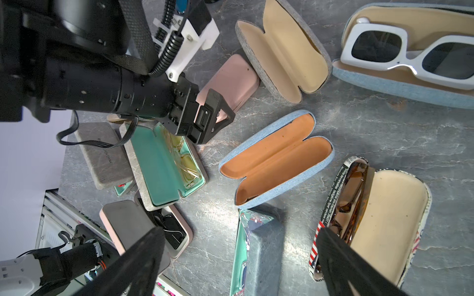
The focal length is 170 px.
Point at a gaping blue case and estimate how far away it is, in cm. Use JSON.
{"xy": [277, 158], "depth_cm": 26.9}
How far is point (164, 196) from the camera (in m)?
0.286
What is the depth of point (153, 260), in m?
0.090
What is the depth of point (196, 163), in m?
0.317
